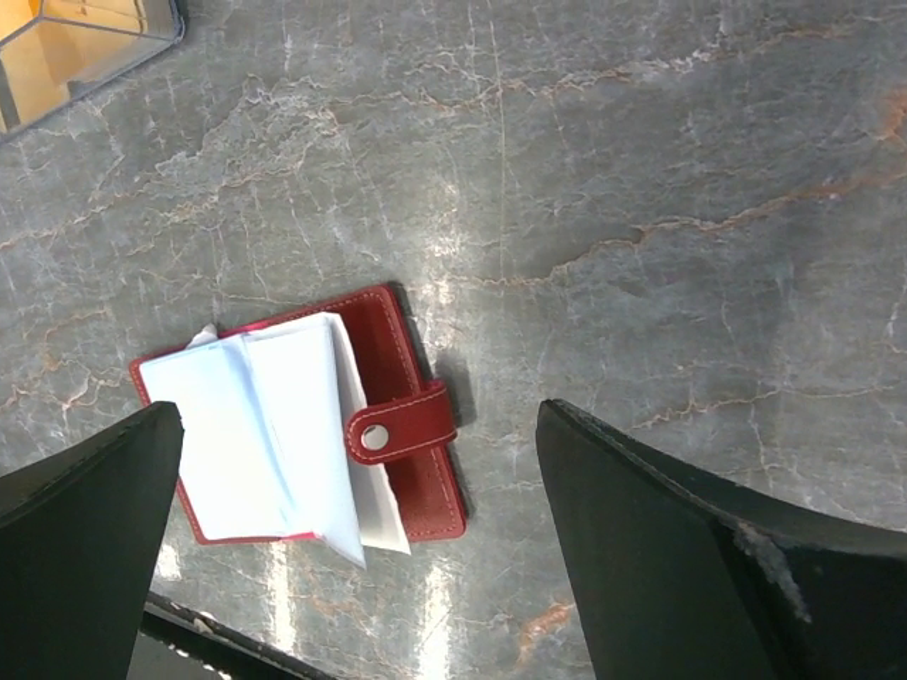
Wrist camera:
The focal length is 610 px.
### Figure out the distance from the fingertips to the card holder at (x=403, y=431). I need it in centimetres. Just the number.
6.8

